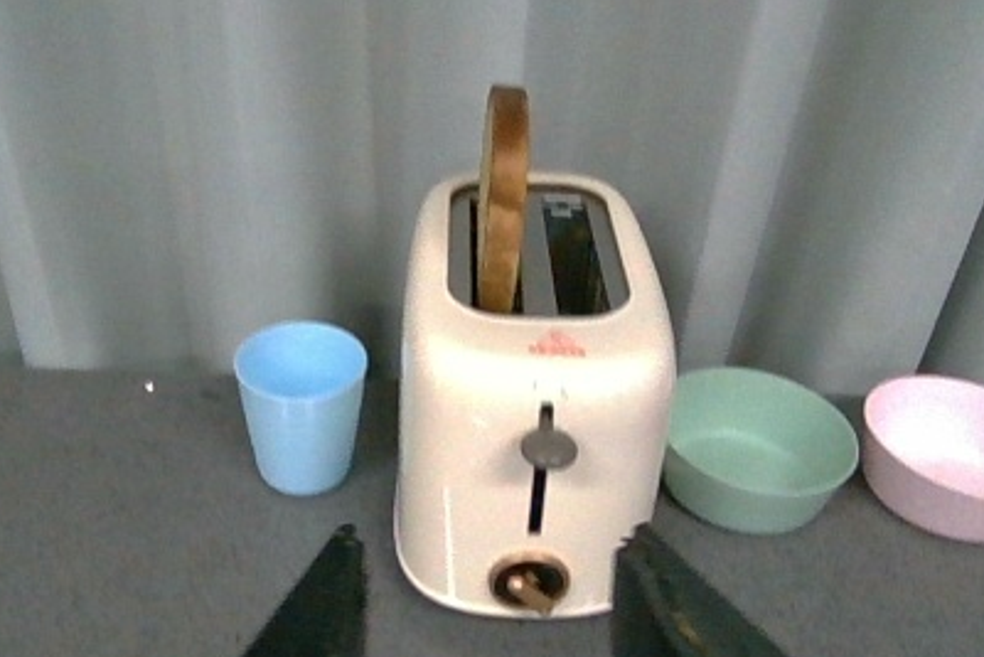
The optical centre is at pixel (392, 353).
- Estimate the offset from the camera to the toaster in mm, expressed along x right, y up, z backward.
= 62, -23, -434
